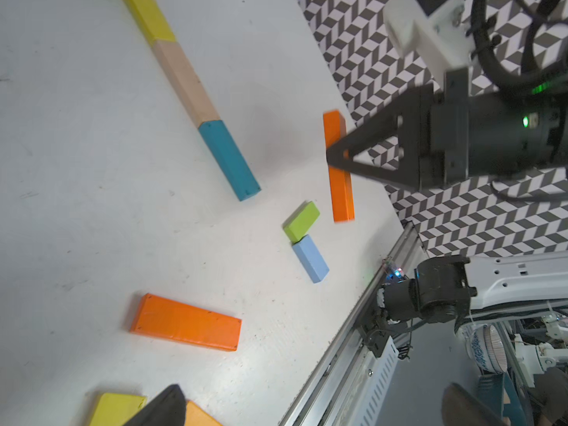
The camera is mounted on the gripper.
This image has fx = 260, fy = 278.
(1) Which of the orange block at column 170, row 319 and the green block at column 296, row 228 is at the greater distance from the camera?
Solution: green block
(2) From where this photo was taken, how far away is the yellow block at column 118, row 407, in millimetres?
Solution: 180
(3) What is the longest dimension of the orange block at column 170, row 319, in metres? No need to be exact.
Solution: 0.09
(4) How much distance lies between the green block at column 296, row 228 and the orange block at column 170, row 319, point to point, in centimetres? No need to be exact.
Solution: 20
